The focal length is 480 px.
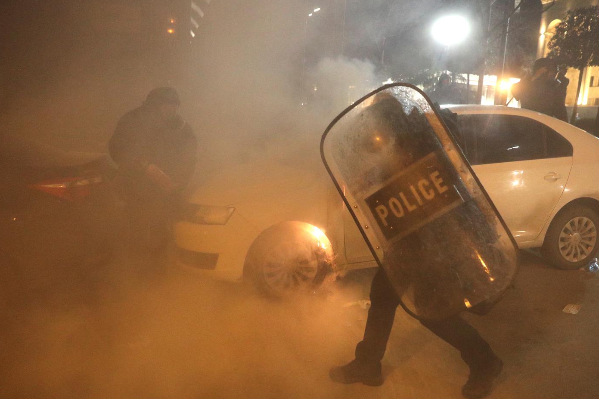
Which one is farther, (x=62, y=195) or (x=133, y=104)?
(x=133, y=104)

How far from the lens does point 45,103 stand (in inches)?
320

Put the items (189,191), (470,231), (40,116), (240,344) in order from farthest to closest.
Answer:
(40,116), (189,191), (240,344), (470,231)

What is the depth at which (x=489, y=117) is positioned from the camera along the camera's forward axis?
14.0 ft

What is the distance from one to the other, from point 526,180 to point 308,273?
2.10 metres

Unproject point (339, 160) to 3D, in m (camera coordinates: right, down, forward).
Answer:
(0.20, -0.19, 2.40)

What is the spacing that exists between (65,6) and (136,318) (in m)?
6.60

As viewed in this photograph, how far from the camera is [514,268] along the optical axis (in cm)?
217

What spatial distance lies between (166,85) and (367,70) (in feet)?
14.1

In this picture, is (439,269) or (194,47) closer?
(439,269)

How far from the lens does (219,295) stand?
400 cm

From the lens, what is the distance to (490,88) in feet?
81.6

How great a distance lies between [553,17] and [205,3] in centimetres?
3758

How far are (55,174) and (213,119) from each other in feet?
14.2

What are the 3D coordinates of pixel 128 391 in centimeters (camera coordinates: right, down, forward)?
(-96, 108, 273)

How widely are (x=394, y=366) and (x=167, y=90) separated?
269cm

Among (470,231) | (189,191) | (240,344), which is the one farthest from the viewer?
(189,191)

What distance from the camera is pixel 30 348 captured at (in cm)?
321

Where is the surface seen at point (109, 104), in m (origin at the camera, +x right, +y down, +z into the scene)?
(-3.16, -1.57, 8.18)

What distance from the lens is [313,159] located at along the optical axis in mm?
4241

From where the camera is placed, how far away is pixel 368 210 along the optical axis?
231 centimetres

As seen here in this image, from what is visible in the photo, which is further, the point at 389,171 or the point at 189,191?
the point at 189,191

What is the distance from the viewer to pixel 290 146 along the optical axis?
4.67 meters
